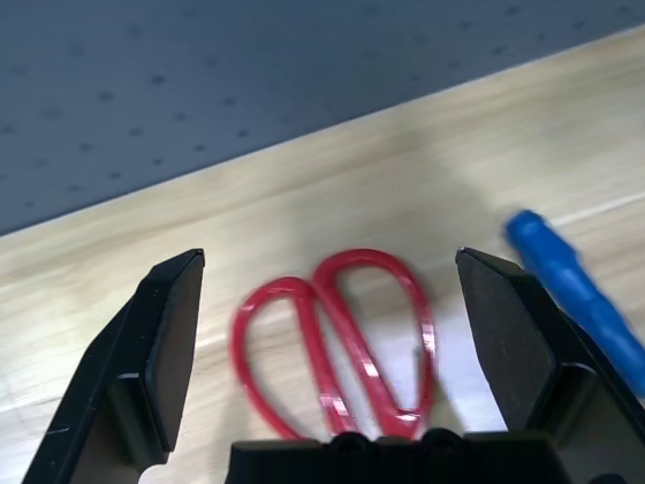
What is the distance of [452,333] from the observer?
186mm

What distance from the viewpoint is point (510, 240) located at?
0.197 metres

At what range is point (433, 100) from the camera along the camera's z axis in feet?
0.777

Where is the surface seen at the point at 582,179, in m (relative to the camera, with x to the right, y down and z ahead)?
(0.116, -0.028, 0.205)

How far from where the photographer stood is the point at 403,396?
183 millimetres

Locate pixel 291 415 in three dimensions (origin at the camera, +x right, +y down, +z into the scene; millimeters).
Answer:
(-13, 71, 185)

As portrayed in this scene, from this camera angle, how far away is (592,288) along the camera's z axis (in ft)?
0.583

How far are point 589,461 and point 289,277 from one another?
0.143m

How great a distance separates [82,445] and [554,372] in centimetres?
8.0

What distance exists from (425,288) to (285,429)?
0.083m

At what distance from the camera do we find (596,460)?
7.9 centimetres

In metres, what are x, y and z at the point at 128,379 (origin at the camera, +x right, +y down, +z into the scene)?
(-0.034, 0.024, 0.078)

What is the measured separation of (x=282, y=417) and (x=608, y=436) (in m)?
0.133

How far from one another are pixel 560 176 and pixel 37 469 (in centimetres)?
21.5

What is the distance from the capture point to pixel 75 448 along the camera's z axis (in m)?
0.065

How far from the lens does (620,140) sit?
8.25 inches

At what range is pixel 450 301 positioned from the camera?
0.630 ft

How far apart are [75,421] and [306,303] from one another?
135 millimetres
